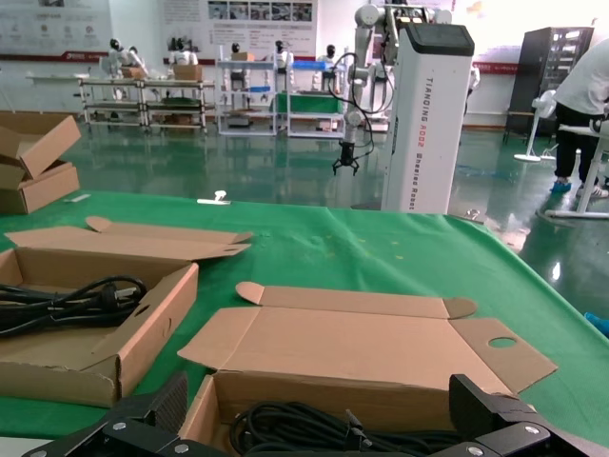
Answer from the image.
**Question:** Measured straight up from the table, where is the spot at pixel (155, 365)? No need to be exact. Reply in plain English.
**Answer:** It's 0 centimetres up.

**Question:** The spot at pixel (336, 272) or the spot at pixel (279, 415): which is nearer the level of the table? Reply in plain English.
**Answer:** It's the spot at pixel (336, 272).

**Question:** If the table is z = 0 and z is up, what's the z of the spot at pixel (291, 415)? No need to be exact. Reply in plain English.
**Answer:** Its height is 3 centimetres.

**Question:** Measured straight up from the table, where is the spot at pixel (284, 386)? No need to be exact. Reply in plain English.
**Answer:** Its height is 4 centimetres.

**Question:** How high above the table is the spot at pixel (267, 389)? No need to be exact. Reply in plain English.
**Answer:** Its height is 3 centimetres.

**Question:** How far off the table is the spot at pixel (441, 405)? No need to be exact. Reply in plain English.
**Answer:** Its height is 3 centimetres.

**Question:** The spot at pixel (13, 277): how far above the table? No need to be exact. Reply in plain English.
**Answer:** Its height is 2 centimetres.

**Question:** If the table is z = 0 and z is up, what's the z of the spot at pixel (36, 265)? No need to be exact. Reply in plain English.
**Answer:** It's 3 centimetres up.

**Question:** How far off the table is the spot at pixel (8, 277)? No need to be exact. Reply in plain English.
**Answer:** It's 2 centimetres up.

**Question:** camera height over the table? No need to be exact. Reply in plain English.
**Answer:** The camera is at 27 centimetres.

